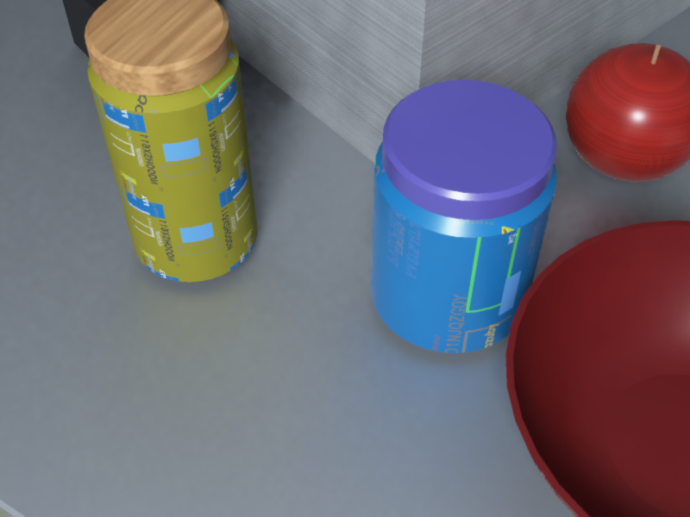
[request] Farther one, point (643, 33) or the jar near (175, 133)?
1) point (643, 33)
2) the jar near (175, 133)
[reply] 1)
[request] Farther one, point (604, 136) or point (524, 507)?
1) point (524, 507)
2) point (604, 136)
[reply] 2)
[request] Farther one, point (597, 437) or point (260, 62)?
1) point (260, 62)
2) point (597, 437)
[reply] 1)
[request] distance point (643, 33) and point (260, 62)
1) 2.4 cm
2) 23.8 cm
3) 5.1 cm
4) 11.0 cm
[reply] 2)
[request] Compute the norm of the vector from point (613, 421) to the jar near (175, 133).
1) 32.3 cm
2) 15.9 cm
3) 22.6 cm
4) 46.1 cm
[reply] 3)
